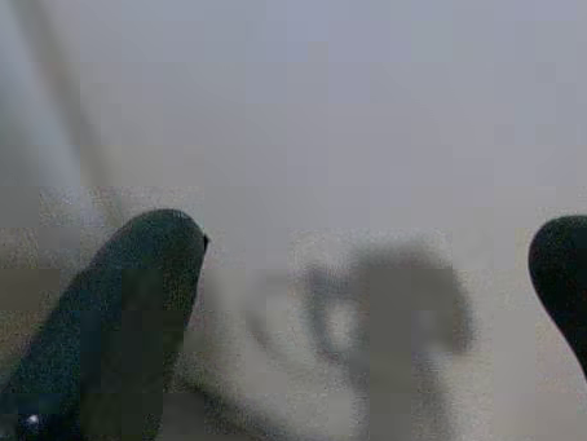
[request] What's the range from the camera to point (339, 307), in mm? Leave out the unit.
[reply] 344
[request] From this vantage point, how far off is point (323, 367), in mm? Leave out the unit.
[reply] 404
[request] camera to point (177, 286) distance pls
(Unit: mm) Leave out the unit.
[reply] 90
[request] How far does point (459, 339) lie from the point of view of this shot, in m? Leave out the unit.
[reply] 0.295
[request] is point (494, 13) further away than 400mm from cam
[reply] No.
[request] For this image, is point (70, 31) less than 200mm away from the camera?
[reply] No.
